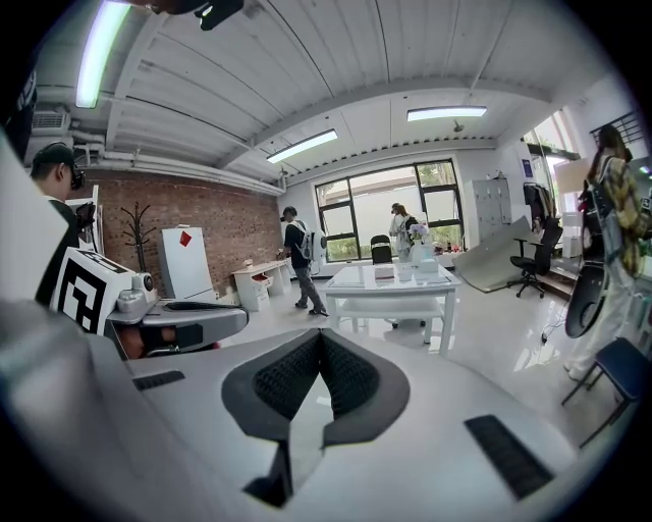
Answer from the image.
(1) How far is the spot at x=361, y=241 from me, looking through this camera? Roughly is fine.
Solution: 156in
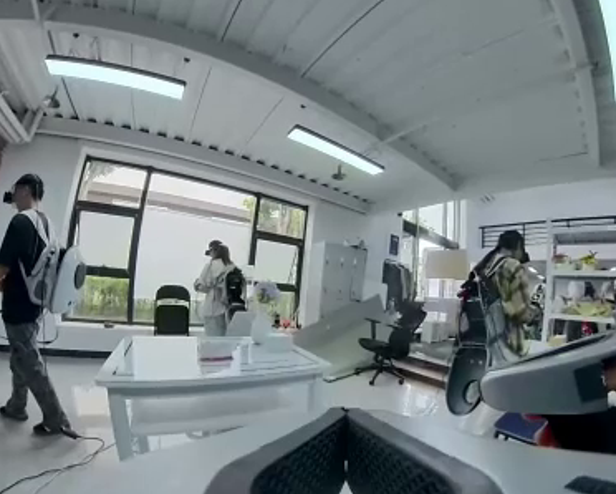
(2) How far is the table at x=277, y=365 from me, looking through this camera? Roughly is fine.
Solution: 35in
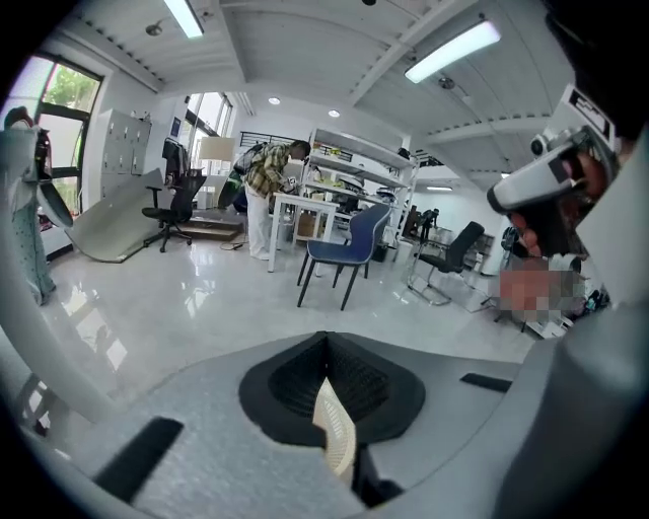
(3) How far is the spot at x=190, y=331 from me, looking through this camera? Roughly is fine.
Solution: 26in
